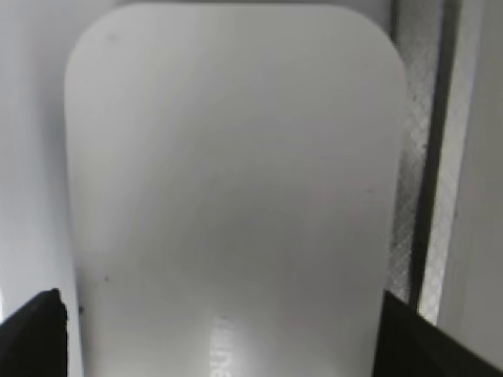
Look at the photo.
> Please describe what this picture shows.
The picture is a blurry close-up of a pale, rounded rectangular object, with dark gripper fingers at the lower corners and a grey strip beside a dark line on the right.
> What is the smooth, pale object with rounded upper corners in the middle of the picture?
It is a plain, light grey or white block-like object, although its exact identity cannot be determined from this view.
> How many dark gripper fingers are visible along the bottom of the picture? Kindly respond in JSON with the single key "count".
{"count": 2}
> sideways + vertical offset from gripper axis to the spot at (232,242)
Right by 0.005 m / up by 0.028 m.
